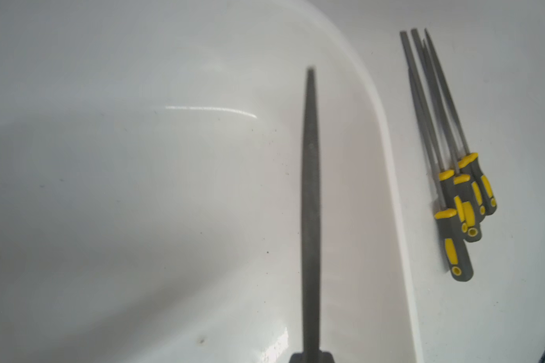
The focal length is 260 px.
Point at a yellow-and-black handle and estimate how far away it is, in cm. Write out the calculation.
Position in the image: (447, 217)
Edges: (444, 210), (463, 280)
Size in the image = sqrt((463 - 444)^2 + (280 - 210)^2) = 73 px
Physical size ≈ 6.3 cm
Depth = focal length * physical size / size in the image = 260 * 6.3 / 73 = 22.4 cm
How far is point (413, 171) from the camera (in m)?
0.237
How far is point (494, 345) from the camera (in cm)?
29.8
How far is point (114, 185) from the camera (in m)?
0.121
